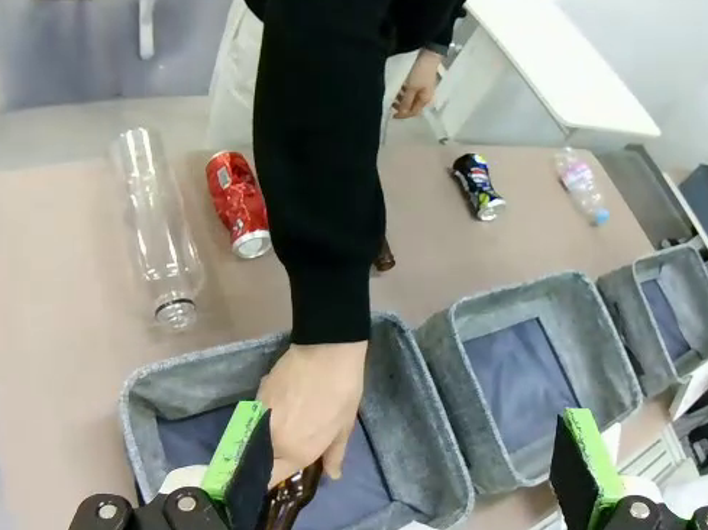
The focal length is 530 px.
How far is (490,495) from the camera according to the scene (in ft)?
1.895

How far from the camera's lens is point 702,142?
314.3 cm

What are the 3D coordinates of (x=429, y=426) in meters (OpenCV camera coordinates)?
(0.075, 0.162, 0.506)

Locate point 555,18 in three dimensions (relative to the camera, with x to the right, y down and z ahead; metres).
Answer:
(0.704, -0.888, 1.637)

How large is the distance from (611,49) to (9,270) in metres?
3.135

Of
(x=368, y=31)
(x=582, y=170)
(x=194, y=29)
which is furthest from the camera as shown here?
(x=194, y=29)

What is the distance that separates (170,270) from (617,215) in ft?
3.050

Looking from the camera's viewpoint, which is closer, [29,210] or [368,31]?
[368,31]

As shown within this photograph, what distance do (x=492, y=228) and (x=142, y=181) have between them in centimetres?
54.4

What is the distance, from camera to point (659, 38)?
2.598 metres

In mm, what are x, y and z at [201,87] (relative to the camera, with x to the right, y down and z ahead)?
(-630, -733, 2029)

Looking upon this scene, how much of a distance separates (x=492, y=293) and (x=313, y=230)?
12.41 inches

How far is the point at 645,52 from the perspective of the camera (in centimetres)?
269.9

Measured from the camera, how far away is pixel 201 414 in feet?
1.624

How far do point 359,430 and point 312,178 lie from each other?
0.307 meters

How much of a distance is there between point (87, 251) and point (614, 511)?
1.896 feet

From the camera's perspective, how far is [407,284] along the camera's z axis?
70.0cm

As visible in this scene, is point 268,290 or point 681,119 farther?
point 681,119

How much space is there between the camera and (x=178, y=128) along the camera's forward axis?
6.138ft

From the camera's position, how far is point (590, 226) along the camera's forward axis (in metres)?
0.964

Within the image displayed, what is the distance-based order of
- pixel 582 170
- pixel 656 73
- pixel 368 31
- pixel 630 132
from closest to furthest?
pixel 368 31 < pixel 582 170 < pixel 630 132 < pixel 656 73

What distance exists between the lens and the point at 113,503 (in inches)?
3.80

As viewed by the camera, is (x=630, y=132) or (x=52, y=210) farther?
(x=630, y=132)
